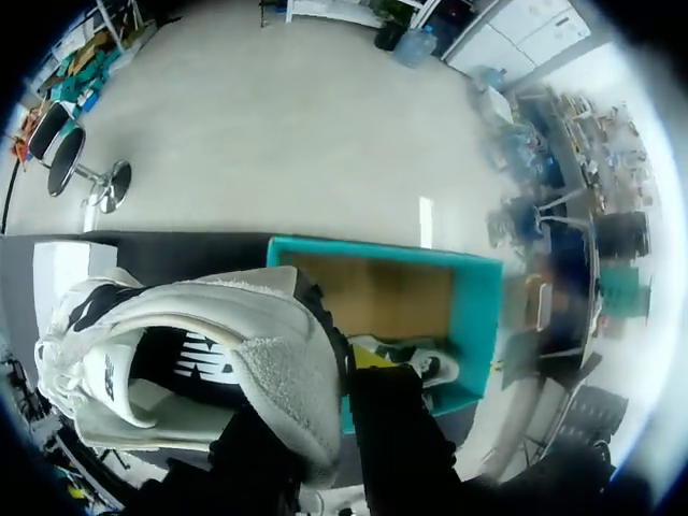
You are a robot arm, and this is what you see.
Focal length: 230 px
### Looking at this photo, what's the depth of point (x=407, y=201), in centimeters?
130.9 cm

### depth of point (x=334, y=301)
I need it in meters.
0.425 m

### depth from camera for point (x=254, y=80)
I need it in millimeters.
1157 mm

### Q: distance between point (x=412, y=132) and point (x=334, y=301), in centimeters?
145.0 cm

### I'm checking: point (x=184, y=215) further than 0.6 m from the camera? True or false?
True

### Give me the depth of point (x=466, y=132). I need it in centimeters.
148.8 cm

